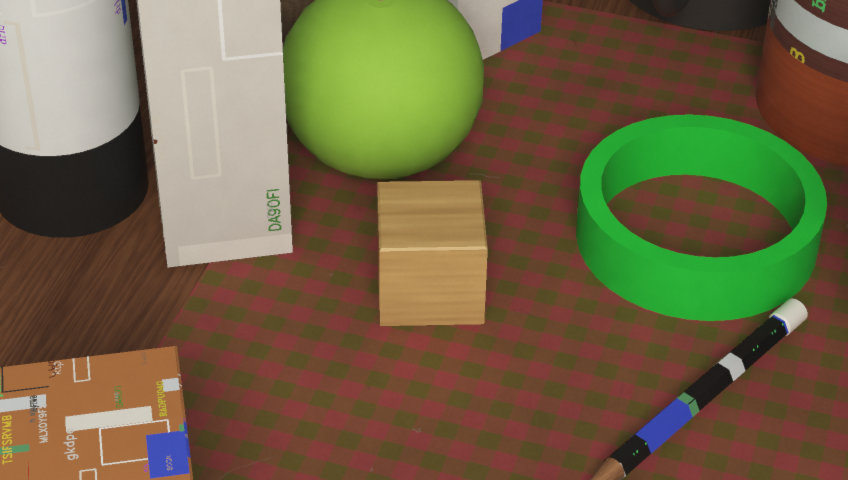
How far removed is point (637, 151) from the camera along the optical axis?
0.705m

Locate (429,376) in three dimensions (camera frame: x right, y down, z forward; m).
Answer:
(0.002, 0.048, 0.636)

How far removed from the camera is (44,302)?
2.178 ft

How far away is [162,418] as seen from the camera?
0.519 meters

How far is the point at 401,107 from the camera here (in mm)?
669

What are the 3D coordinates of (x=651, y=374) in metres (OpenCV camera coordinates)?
(0.080, 0.047, 0.638)

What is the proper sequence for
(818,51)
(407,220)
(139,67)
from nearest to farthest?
(407,220) → (818,51) → (139,67)

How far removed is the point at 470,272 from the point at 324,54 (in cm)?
10.2

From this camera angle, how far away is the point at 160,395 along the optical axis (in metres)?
0.526

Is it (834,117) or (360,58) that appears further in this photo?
(834,117)

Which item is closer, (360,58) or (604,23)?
(360,58)

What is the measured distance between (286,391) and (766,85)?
9.72 inches

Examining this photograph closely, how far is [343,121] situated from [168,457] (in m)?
0.200

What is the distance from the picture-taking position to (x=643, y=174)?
71.6cm

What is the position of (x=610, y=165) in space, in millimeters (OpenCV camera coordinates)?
(71, -29, 694)

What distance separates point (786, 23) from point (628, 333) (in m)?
0.149

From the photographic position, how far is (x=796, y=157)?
27.25 inches

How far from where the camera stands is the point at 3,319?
657 millimetres

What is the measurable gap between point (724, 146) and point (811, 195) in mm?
48

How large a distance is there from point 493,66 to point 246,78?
0.175 m

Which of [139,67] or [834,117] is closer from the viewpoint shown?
[834,117]

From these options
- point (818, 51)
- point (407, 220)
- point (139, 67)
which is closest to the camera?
point (407, 220)

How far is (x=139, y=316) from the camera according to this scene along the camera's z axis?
2.161ft
